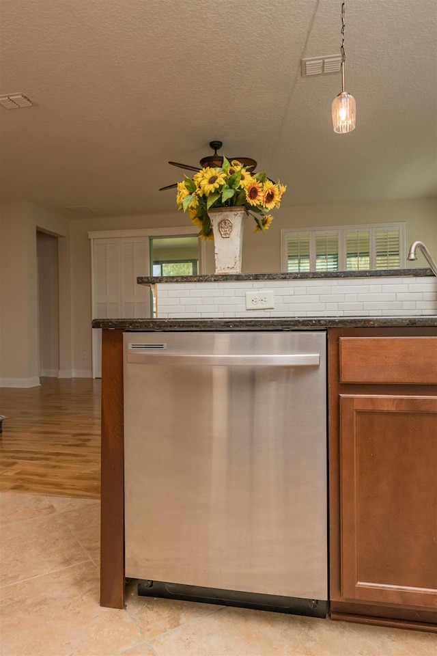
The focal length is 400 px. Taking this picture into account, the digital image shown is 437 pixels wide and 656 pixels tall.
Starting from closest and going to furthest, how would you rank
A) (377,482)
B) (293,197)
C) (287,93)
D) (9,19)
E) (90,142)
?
(377,482) → (9,19) → (287,93) → (90,142) → (293,197)

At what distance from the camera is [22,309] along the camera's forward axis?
634 cm

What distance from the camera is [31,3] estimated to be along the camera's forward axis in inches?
95.4

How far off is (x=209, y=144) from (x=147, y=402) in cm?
388

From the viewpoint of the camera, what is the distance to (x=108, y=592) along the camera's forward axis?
50.3 inches

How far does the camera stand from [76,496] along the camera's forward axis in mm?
2174

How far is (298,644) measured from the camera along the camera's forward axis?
3.66 ft

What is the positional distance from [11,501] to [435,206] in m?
6.90

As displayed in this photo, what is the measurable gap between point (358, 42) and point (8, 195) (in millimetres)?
5261

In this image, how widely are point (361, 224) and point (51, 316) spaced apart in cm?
582

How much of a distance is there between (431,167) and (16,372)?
666cm

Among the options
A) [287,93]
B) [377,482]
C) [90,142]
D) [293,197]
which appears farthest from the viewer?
[293,197]

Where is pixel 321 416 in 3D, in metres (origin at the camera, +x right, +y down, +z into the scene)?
(0.29, 0.25, 1.14)

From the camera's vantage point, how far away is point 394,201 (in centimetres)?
656

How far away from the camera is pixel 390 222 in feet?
21.5

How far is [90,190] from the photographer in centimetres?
589

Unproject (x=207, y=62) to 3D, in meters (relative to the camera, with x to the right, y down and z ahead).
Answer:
(-0.08, -1.98, 3.02)

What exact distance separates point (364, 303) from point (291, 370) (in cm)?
69

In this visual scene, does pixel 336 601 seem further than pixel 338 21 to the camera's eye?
No

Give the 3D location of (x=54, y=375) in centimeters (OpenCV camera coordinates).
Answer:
(-314, 91, 777)

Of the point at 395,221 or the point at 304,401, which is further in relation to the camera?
the point at 395,221

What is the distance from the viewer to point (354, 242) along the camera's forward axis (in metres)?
6.70

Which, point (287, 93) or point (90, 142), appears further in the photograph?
point (90, 142)
